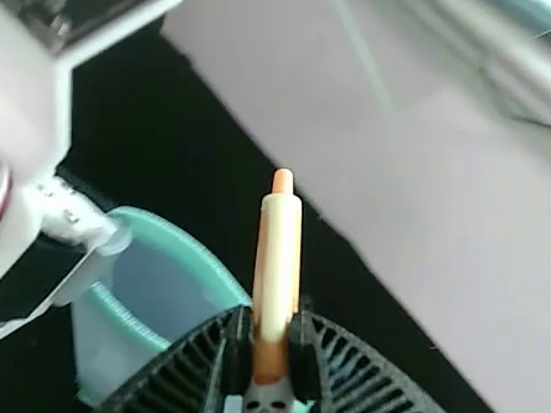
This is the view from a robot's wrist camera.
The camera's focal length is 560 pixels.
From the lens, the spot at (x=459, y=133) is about 18.0 in away.
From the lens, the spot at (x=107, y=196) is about 20.9 in away.
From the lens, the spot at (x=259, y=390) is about 5.0 in away.
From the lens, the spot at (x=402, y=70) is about 19.0 in away.
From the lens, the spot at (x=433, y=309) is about 20.4 in away.
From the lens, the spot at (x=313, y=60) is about 22.1 in away.
